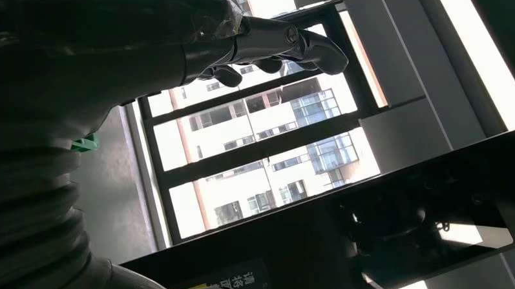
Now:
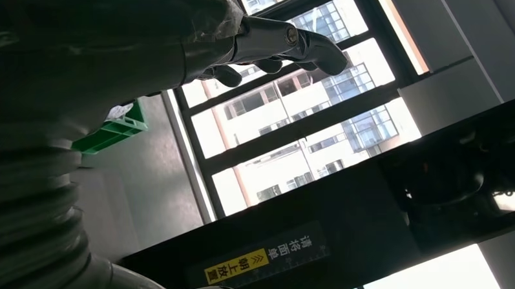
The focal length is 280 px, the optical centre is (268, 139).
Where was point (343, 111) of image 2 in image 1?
[308, 135]
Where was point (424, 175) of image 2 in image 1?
[366, 218]
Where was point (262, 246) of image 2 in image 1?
[204, 280]
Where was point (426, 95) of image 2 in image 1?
[384, 127]
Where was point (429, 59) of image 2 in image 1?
[388, 94]
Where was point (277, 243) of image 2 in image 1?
[220, 278]
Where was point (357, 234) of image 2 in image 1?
[299, 273]
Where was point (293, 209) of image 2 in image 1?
[239, 244]
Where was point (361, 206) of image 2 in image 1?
[305, 245]
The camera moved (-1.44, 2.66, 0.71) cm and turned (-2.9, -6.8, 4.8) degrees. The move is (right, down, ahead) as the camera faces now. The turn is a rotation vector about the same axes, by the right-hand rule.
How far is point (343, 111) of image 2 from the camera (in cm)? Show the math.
Match in image 1: (308, 135)
Lens distortion: small
Without the rotation = (308, 135) rotated by (2.9, 6.8, -4.8) degrees = (342, 116)
Disparity in y = 116 - 111 = 5 px, too small to triangulate
Depth ≈ 188.6 cm
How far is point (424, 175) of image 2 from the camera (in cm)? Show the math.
Match in image 1: (366, 218)
Lens distortion: small
Without the rotation = (366, 218) rotated by (2.9, 6.8, -4.8) degrees = (410, 196)
Disparity in y = 196 - 175 = 21 px
Pixels from centre = 196 - 139 = 57 px
Depth = (focal length * move down - pixels from centre * move ahead) / disparity = (280 * 2.66 - 57 * 0.71) / 21 = (744.8 - 40.47) / 21 = 704.33 / 21 = 33.5 cm
